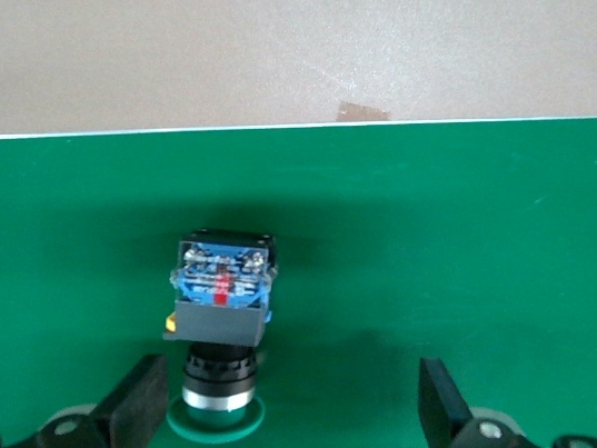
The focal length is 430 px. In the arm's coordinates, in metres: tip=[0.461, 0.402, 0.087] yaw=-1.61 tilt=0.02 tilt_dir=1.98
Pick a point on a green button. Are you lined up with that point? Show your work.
Green button: at (221, 321)
Spot straight below the gripper: (300, 343)
Error right in the picture: about -0.026 m
Error up in the picture: about 0.022 m
Picture right, in the arm's axes = (cos(yaw), sin(yaw)) = (cos(-1.61), sin(-1.61)) = (-0.039, -0.999)
Picture up, in the arm's axes = (-sin(yaw), cos(yaw)) = (0.999, -0.039)
Move = error right * picture right + error up * picture up = -0.026 * (-0.039, -0.999) + 0.022 * (0.999, -0.039) = (0.023, 0.025) m
Target = tip + move = (0.461, 0.402) + (0.023, 0.025) = (0.484, 0.427) m
Length of the move = sqrt(0.023^2 + 0.025^2) = 0.034 m
Lined up (within 0.02 m)? 0.034 >= 0.02, so no
